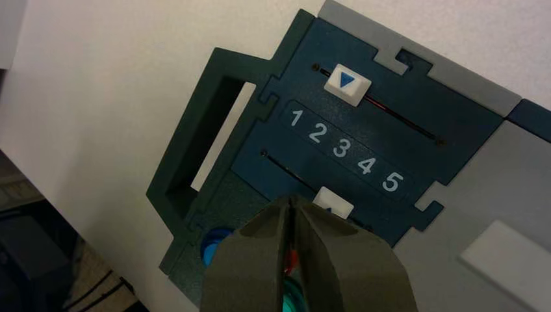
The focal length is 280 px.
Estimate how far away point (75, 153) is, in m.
0.359
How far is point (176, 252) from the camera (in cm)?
19.3
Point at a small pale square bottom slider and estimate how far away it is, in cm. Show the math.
Location: (334, 201)
Opposite edges: (317, 193), (350, 215)
Apparent size = √((350 - 317)² + (215 - 193)²) = 40 px
Physical size ≈ 1.9 cm
Distance from the camera = focal length × physical size / apparent size = 280 × 1.9 / 40 = 13.3 cm
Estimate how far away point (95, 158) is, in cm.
34.4
